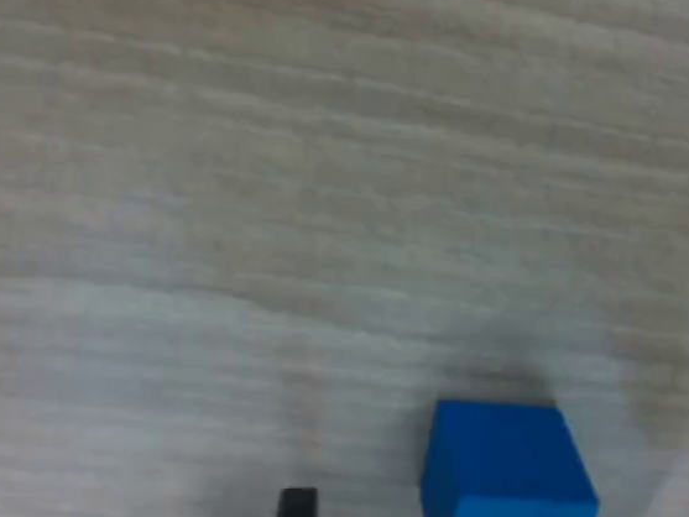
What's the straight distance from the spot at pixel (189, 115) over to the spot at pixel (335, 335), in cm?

4.9 centimetres

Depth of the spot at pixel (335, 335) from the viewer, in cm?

14.4 centimetres

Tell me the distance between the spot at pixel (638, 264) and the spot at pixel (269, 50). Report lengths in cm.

7.6 centimetres

